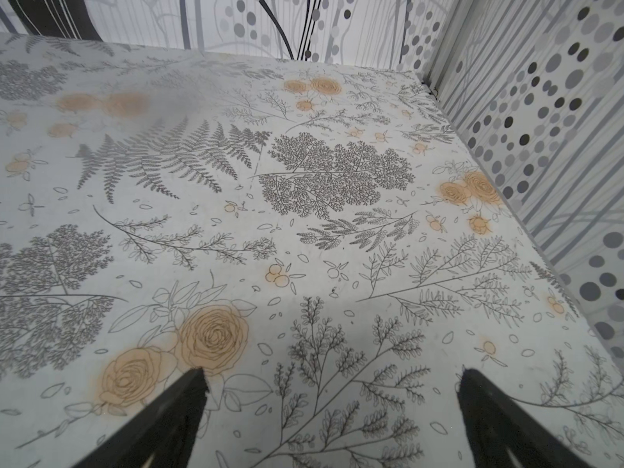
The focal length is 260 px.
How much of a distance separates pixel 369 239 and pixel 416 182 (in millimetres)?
90

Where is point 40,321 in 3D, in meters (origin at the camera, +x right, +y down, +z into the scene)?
(-0.148, 0.044, 0.155)

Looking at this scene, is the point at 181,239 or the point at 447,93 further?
the point at 447,93

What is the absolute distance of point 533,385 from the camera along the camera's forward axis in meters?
0.160

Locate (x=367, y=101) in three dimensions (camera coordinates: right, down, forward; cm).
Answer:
(7.2, -15.7, 33.1)

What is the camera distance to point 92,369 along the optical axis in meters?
0.145

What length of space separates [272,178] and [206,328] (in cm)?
12.6

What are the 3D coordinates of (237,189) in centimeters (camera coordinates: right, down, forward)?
(-6.1, -3.4, 22.4)

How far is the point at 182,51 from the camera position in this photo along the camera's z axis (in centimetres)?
34.1

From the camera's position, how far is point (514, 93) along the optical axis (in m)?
0.313

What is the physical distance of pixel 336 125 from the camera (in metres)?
0.292

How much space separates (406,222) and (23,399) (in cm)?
25.2

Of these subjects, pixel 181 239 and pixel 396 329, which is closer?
pixel 396 329

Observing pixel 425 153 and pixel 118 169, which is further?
pixel 425 153

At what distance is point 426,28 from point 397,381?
18.40 inches

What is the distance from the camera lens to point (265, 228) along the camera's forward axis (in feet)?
0.674

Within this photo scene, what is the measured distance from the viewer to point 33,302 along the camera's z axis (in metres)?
0.160

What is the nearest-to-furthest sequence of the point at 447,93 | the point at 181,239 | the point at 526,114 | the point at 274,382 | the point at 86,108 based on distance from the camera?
the point at 274,382
the point at 181,239
the point at 86,108
the point at 526,114
the point at 447,93

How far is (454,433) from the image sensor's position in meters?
0.142

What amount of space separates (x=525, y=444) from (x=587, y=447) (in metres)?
0.155

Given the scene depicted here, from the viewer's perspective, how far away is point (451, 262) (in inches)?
8.14

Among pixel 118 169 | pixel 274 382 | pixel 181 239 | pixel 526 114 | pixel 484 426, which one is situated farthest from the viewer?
pixel 526 114
